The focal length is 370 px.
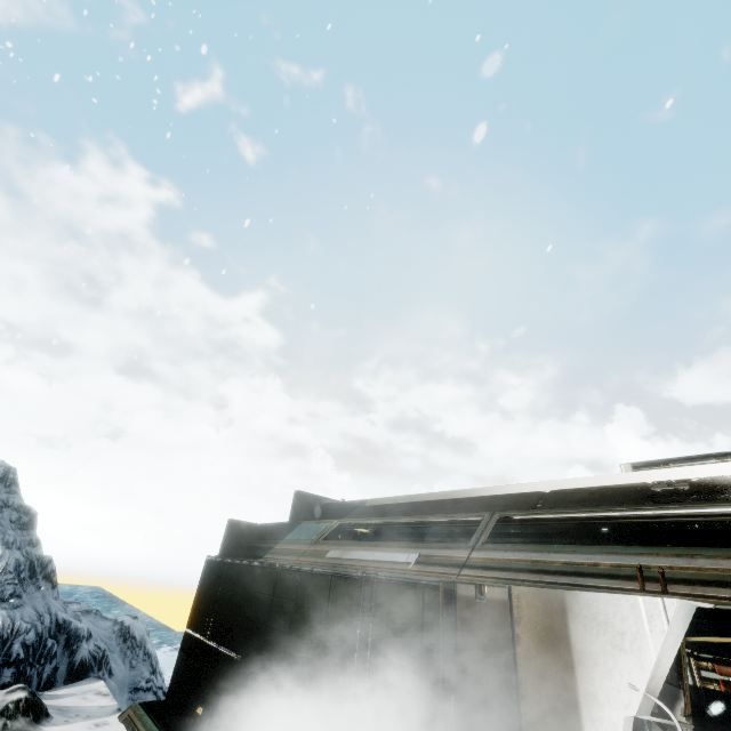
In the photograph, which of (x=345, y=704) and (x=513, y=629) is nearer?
(x=513, y=629)

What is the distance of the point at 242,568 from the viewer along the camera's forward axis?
7457 millimetres

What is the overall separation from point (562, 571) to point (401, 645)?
6.48 ft

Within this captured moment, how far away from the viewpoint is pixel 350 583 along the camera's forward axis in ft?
16.7

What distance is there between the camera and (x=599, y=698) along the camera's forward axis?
245 cm

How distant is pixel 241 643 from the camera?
21.1 feet

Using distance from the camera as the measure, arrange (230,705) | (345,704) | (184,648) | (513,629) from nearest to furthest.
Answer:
(513,629)
(345,704)
(230,705)
(184,648)

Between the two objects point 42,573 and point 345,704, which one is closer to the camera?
point 345,704

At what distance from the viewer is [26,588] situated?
9453mm

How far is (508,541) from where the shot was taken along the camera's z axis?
9062 mm

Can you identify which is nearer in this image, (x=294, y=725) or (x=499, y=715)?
(x=499, y=715)

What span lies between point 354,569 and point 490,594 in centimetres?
224

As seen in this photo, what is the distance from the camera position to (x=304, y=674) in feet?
16.5

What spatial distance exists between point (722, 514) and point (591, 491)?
77.3 inches

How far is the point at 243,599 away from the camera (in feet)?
22.8

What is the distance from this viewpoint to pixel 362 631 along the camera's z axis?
181 inches

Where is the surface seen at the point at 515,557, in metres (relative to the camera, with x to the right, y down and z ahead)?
(1.69, 2.17, 4.12)

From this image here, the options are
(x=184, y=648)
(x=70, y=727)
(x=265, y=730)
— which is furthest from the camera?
(x=184, y=648)

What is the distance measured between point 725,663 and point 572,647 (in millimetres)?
8904

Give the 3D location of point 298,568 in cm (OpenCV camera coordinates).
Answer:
(-111, 338, 609)

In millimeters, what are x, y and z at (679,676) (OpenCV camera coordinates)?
(2319, 2302, 2703)

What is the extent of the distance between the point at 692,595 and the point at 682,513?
5.04 ft

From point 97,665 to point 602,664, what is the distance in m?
12.5
